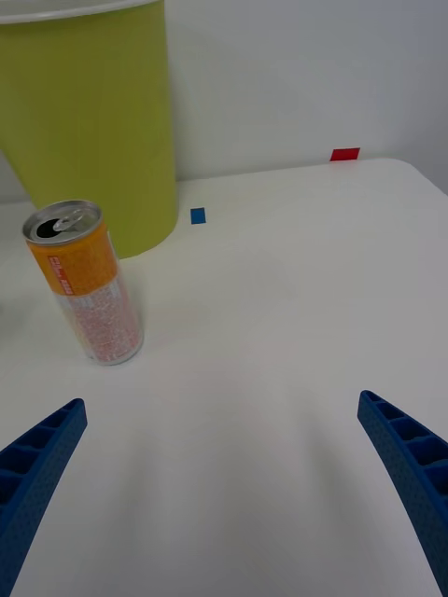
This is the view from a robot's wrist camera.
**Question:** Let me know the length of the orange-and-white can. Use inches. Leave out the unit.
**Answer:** 5.4

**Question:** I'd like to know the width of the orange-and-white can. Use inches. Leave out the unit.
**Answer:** 1.8

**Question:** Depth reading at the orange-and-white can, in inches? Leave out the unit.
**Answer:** 9.1

